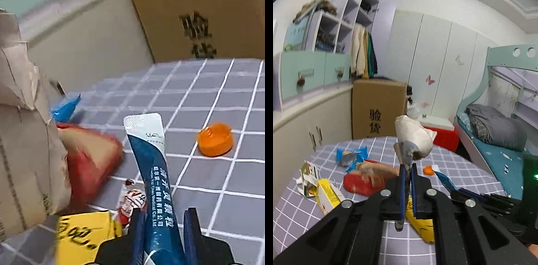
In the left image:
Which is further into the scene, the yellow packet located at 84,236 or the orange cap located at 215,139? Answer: The orange cap
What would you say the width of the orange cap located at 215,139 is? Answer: Approximately 3.1 centimetres
